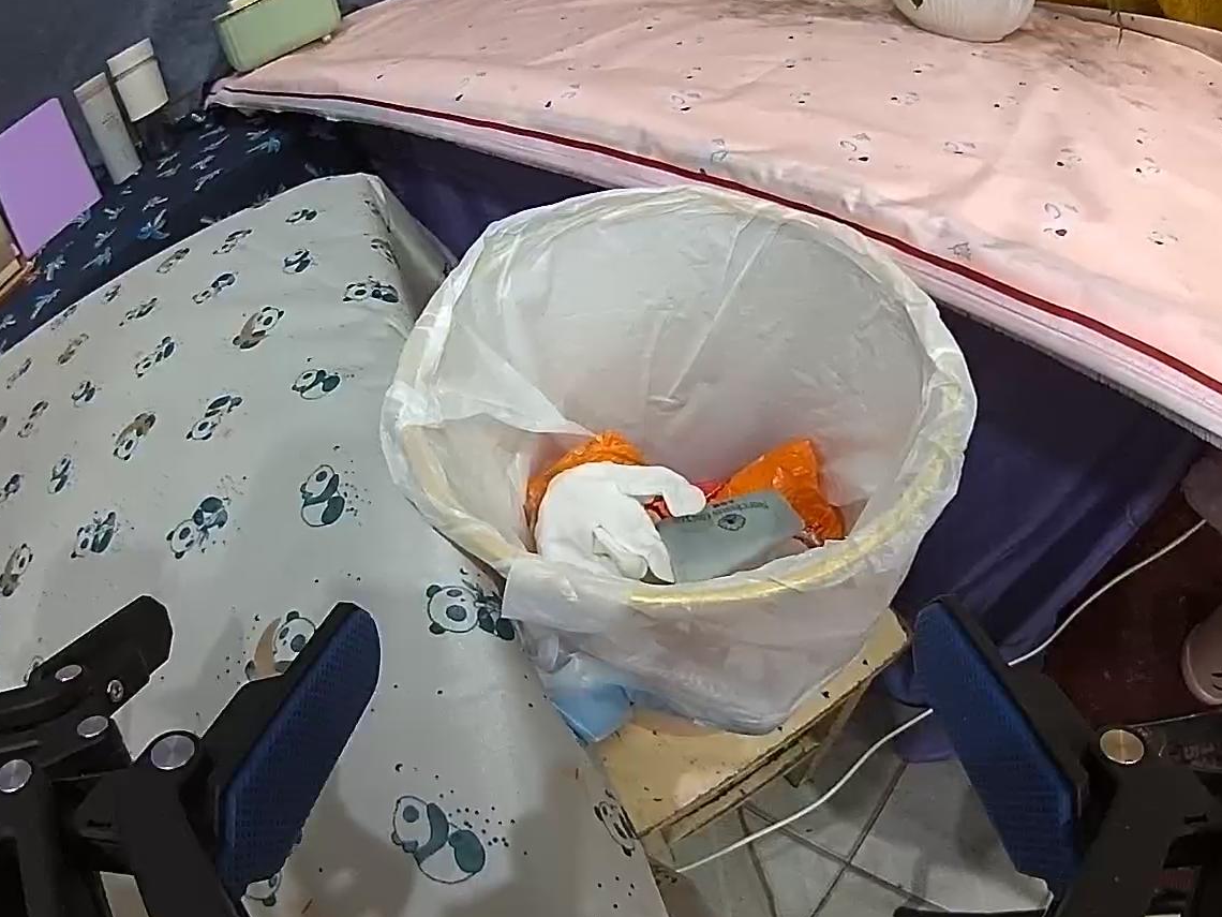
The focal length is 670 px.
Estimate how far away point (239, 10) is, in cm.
68.3
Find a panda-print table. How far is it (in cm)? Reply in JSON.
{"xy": [142, 392], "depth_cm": 32.7}
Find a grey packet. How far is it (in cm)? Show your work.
Location: (731, 536)
Edges: (667, 552), (799, 517)
Span in the image = √((799 - 667)² + (552 - 517)²) = 137 px
True span ≈ 7.5 cm
Depth = focal length · true span / span in the image = 670 · 7.5 / 137 = 36.7 cm
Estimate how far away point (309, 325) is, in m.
0.345
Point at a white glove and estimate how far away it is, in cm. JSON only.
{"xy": [608, 520], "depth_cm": 34.7}
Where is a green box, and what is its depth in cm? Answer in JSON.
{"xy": [278, 18], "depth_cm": 73.0}
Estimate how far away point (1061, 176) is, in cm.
32.6
